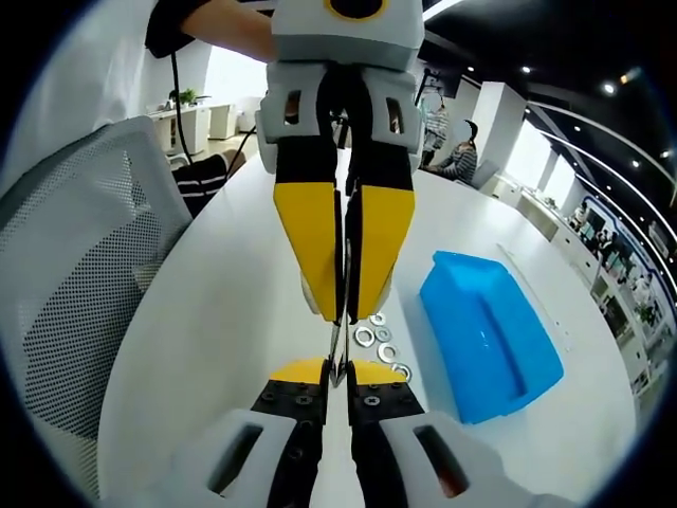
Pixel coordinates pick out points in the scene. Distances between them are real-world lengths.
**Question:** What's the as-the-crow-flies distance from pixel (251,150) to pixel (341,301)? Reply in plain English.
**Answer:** roughly 340.7 centimeters

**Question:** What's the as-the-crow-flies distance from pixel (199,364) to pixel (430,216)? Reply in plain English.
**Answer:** roughly 43.5 centimeters

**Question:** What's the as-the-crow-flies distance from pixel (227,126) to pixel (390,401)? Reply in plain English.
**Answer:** roughly 436.1 centimeters

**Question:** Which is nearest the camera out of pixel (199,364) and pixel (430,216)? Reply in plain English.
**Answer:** Pixel (199,364), I think.

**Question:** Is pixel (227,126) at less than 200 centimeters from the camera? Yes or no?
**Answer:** No.

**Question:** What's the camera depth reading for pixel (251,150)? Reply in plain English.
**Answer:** That's 280.1 centimeters.

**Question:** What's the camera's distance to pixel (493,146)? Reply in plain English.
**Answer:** Depth: 304.6 centimeters.

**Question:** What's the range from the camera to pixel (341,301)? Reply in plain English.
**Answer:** Depth: 7.4 centimeters.

